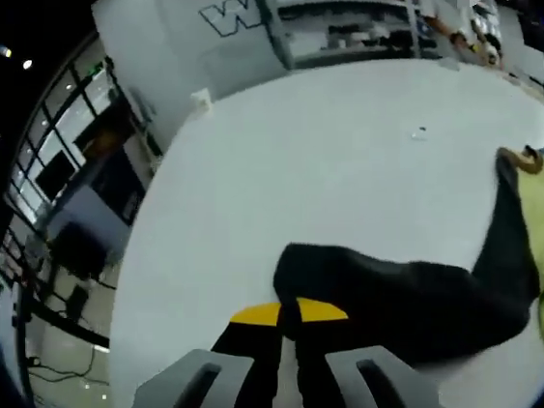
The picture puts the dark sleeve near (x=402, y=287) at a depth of 11.0 cm.
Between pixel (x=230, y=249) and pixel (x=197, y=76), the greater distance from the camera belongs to pixel (x=197, y=76).
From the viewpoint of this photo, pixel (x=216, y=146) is 37.6 cm away.
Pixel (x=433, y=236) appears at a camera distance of 13.4 cm.
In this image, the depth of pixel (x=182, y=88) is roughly 175.1 cm.
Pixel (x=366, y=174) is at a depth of 20.6 cm.
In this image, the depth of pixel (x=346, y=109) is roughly 33.0 cm.
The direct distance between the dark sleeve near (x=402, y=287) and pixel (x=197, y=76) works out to 233.9 cm.
